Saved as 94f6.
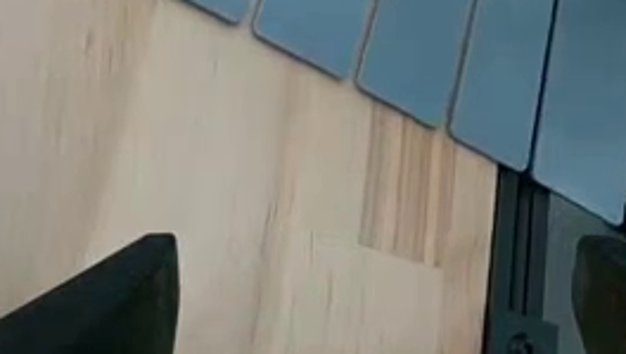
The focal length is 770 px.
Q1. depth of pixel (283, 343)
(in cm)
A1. 18.4 centimetres.

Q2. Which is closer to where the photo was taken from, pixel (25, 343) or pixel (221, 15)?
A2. Pixel (25, 343) is the nearer one.

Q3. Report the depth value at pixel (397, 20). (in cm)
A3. It's 22.1 centimetres away.

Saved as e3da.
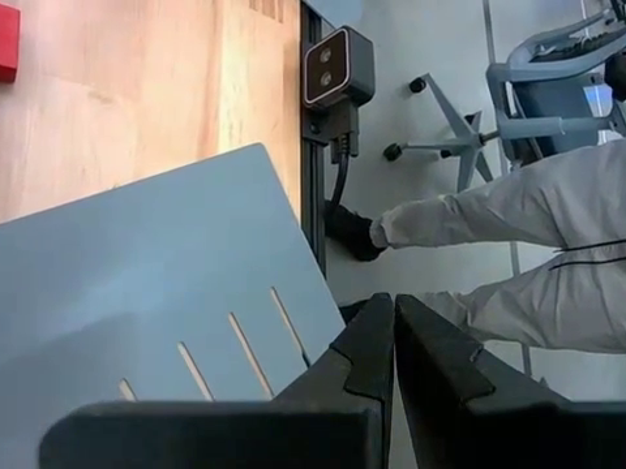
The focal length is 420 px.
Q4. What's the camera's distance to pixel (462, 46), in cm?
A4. It's about 208.2 centimetres away.

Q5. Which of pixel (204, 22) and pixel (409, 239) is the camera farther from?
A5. Pixel (409, 239) is further away.

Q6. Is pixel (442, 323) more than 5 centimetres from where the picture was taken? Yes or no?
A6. yes

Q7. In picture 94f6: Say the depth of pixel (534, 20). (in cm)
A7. Somewhere near 24.8 centimetres.

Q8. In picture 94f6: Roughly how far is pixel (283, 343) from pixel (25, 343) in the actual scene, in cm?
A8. About 11.6 centimetres apart.

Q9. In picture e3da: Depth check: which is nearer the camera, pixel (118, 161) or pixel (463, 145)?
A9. Going with pixel (118, 161).

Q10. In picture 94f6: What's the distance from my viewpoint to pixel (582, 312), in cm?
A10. Somewhere near 10.6 centimetres.

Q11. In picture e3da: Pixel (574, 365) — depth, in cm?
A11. Close to 230.3 centimetres.

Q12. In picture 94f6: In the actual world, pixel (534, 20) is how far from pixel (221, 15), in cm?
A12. approx 11.1 centimetres

